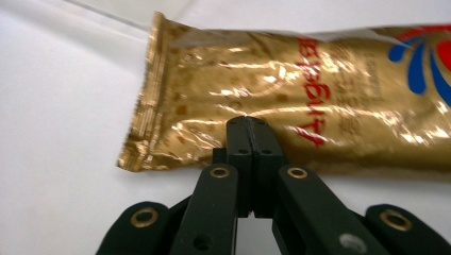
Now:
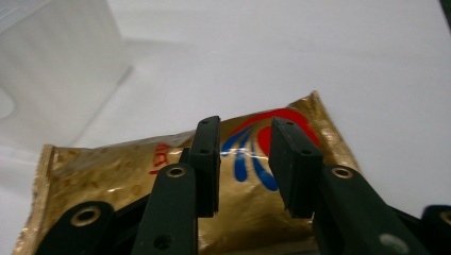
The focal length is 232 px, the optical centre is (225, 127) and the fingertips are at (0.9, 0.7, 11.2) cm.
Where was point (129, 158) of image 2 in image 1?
[264, 44]
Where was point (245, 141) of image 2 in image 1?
[421, 50]
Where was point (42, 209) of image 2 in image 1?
[156, 84]
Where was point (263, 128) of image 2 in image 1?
[443, 40]
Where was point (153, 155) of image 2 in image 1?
[298, 45]
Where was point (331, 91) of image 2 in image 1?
out of view
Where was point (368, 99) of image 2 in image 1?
out of view
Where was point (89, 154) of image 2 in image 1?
[208, 33]
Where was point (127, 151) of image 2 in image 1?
[258, 37]
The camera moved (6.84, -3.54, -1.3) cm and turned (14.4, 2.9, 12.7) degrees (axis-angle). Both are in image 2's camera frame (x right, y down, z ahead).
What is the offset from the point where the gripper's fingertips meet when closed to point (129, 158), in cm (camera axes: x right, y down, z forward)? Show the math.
In image 1: (264, 44)
Lens distortion: small
With the camera's turn undone = (264, 44) rotated by (-14.4, -2.9, -12.7) degrees = (238, 101)
Shift in x = 238 - 129 = 109 px
Pixels from centre = 238 - 225 = 13 px
Depth = (focal length * move right - pixels from centre * move ahead) / shift = (232 * 6.84 - 13 * (-1.3)) / 109 = (1586.88 - (-16.9)) / 109 = 1603.78 / 109 = 14.7 cm
Right of the camera = (x - centre x) * depth / focal length = (129 - 225) * 14.7 / 232 = -6.1 cm
Down from the camera = (y - centre y) * depth / focal length = (158 - 127) * 14.7 / 232 = 2.0 cm
Offset = (right, down, depth) - fingertips = (-6.1, 2.0, 14.7) - (0.9, 0.7, 11.2) = (-7.0, 1.3, 3.5) cm
Between the fingers? no
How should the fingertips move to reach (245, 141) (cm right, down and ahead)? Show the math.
In image 1: (421, 50)
Lens distortion: small
With the camera's turn undone = (421, 50) rotated by (-14.4, -2.9, -12.7) degrees = (377, 77)
Shift in x = 377 - 245 = 132 px
Pixels from centre = 377 - 225 = 152 px
Depth = (focal length * move right - pixels from centre * move ahead) / shift = (232 * 6.84 - 152 * (-1.3)) / 132 = (1586.88 - (-197.6)) / 132 = 1784.48 / 132 = 13.5 cm
Right of the camera = (x - centre x) * depth / focal length = (245 - 225) * 13.5 / 232 = 1.2 cm
Down from the camera = (y - centre y) * depth / focal length = (141 - 127) * 13.5 / 232 = 0.8 cm
Offset = (right, down, depth) - fingertips = (1.2, 0.8, 13.5) - (0.9, 0.7, 11.2) = (0.3, 0.1, 2.3) cm
Between the fingers? no
